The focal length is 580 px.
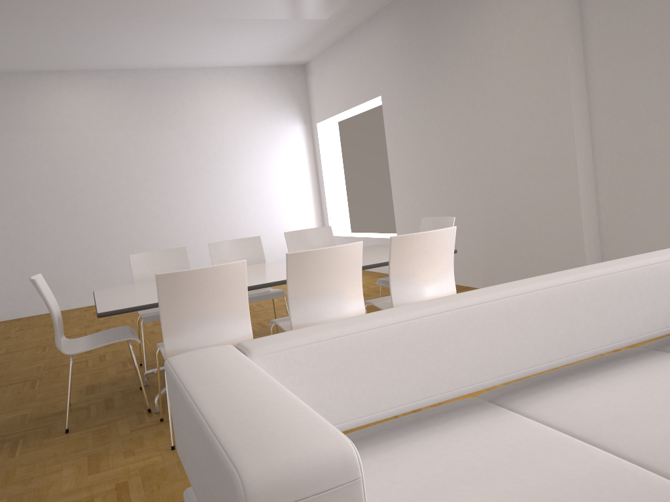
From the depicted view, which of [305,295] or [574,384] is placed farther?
[305,295]

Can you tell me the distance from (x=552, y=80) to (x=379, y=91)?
3100mm

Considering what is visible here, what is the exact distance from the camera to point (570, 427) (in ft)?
5.08

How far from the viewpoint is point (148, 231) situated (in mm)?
9050

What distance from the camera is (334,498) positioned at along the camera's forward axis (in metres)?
0.82

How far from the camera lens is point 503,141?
570cm

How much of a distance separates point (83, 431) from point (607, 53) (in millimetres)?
4715

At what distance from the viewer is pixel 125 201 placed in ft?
29.2

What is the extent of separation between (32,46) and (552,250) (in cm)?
656

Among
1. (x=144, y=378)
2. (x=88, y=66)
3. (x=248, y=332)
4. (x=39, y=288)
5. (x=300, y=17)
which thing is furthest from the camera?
(x=88, y=66)

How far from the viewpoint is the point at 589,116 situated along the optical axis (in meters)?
4.94

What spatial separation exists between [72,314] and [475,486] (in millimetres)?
7871

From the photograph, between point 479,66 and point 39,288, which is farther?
point 479,66

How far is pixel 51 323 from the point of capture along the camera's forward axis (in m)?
7.52

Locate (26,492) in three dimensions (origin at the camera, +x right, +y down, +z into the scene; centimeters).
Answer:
(-145, 119, 273)

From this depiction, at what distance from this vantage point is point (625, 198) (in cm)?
473

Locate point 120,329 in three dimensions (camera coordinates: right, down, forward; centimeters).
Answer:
(-145, 61, 391)

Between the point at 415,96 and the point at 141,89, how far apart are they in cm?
446

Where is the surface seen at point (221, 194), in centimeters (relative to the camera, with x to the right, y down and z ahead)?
(-186, -73, 950)

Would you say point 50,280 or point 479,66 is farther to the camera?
point 50,280

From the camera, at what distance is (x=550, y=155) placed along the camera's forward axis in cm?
516

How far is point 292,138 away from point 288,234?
16.1ft

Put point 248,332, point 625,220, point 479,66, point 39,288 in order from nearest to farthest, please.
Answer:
point 248,332
point 39,288
point 625,220
point 479,66
